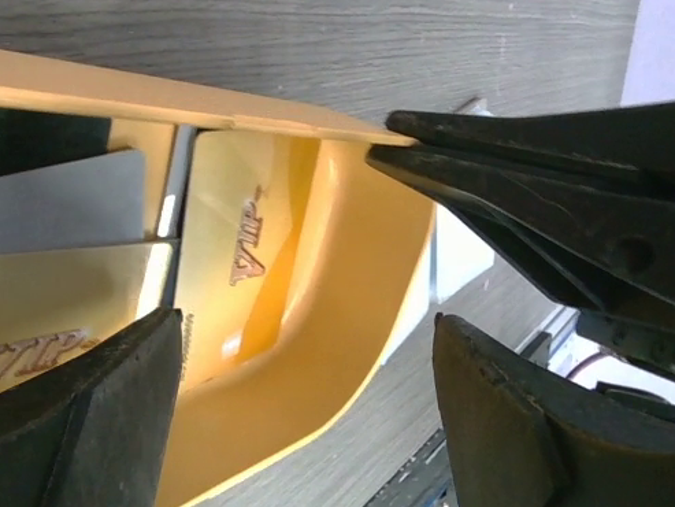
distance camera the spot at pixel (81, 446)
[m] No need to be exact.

Somewhere near 0.08 meters.

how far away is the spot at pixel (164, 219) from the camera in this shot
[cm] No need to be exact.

Estimated at 15 centimeters.

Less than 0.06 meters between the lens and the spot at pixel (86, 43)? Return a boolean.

False

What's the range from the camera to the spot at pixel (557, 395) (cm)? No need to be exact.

Close to 9 centimeters.

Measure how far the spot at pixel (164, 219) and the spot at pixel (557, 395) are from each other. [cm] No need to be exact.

About 11 centimeters, straight-line.

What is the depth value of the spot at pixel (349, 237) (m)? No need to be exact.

Estimated at 0.21 meters.

